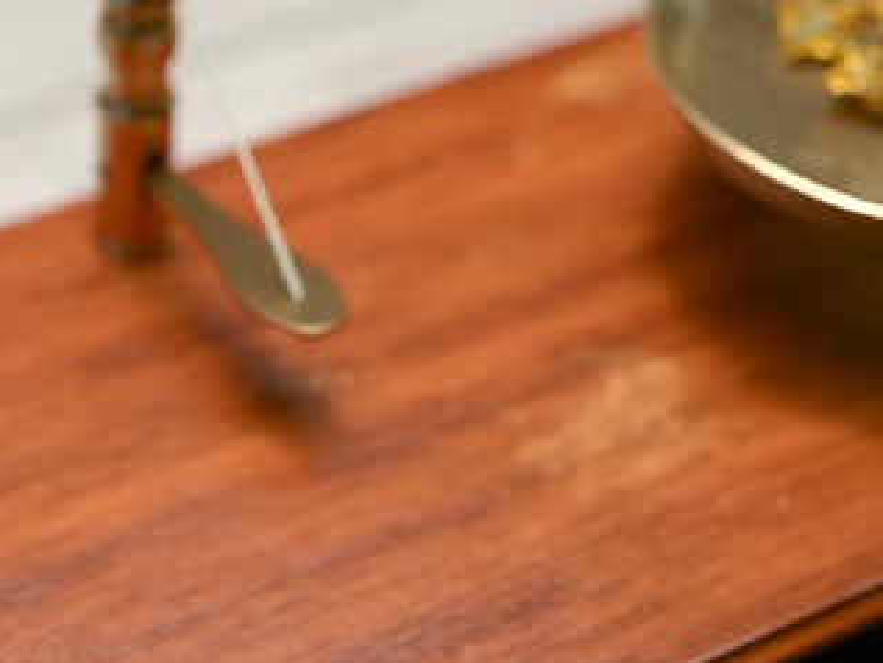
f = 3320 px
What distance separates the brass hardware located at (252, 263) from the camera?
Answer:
442 mm
